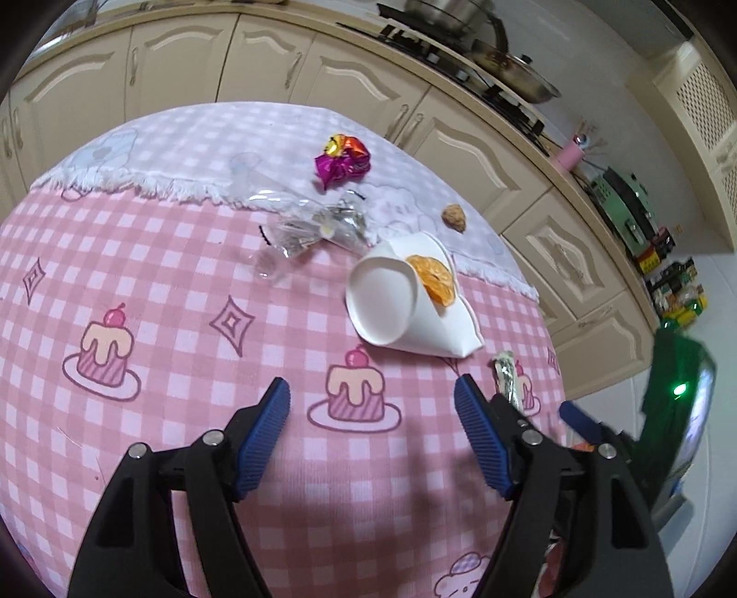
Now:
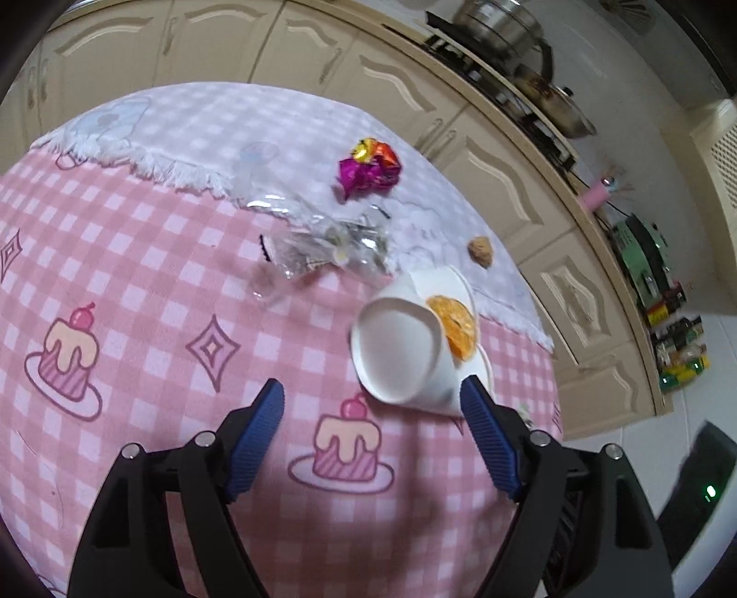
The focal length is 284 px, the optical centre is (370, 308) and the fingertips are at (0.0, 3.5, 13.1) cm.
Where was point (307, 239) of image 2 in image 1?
[297, 225]
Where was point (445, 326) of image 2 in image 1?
[423, 278]
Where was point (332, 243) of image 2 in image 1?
[318, 221]
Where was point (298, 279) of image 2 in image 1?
[295, 258]
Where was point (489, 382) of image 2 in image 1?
[476, 329]
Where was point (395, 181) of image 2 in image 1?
[367, 168]
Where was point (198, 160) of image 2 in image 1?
[194, 176]
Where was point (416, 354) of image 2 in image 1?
[399, 300]
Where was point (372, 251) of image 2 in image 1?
[353, 226]
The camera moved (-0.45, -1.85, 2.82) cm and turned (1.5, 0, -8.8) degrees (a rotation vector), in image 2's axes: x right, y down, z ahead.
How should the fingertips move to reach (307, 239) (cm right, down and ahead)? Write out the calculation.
In image 1: (297, 225)
Lens distortion: too large to triangulate
Depth by eye ≈ 15.0 cm
Right of the camera ≈ -3.5 cm
Down from the camera ≈ -3.7 cm
From the fingertips = (right, down, depth) - fingertips = (-3.5, -3.7, 15.0) - (0.0, 3.5, 13.1) = (-3.5, -7.2, 1.9) cm
Would closing now pinch that exact spot? no
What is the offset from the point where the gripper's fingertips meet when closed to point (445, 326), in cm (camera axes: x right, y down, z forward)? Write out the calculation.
In image 1: (423, 278)
Lens distortion: small
Corrected for the turn = (423, 278) rotated by (-1.5, 0, 8.8) degrees = (426, 294)
Parallax in y = 294 - 326 = -32 px
Pixels from centre = 294 - 308 = -14 px
Depth = (focal length * move down - pixels from centre * move ahead) / parallax = (284 * (-1.85) - (-14) * 2.82) / (-32) = (-525.4 - (-39.48)) / (-32) = -485.92 / (-32) = 15.2 cm
Right of the camera = (x - centre x) * depth / focal length = (445 - 370) * 15.2 / 284 = 4.0 cm
Down from the camera = (y - centre y) * depth / focal length = (326 - 308) * 15.2 / 284 = 1.0 cm
From the fingertips = (right, down, depth) - fingertips = (4.0, 1.0, 15.2) - (0.0, 3.5, 13.1) = (4.0, -2.5, 2.1) cm
Would closing now pinch that exact spot? no
